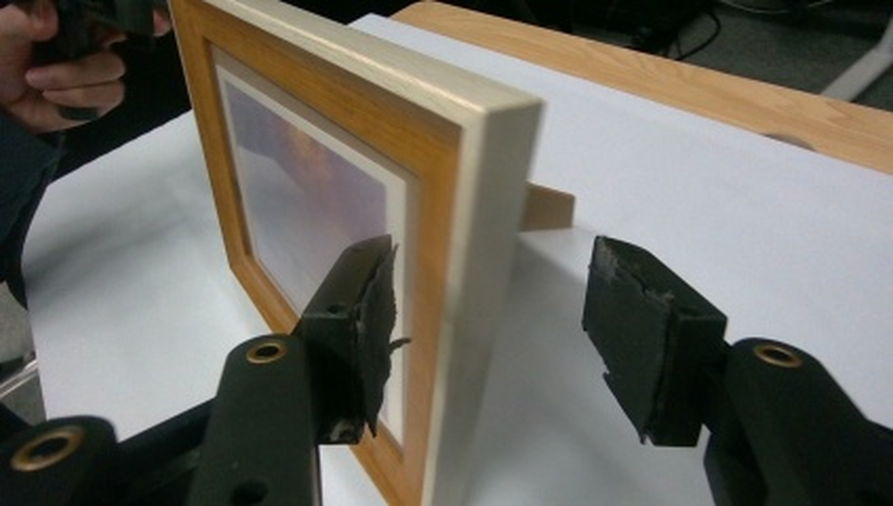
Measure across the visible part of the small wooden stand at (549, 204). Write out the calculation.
True size ≈ 2.7 cm
Edge pixels: (546, 228), (552, 190)
Apparent size = √((552 - 546)² + (228 - 190)²) = 38 px
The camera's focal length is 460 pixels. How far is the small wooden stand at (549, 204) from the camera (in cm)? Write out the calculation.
Distance = focal length · true size / apparent size = 460 · 2.7 / 38 = 32.7 cm
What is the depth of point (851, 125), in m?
0.35
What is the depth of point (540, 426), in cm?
23.5
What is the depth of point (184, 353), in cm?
31.8
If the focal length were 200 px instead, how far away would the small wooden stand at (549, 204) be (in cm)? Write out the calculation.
Distance = focal length · true size / apparent size = 200 · 2.7 / 38 = 14.2 cm
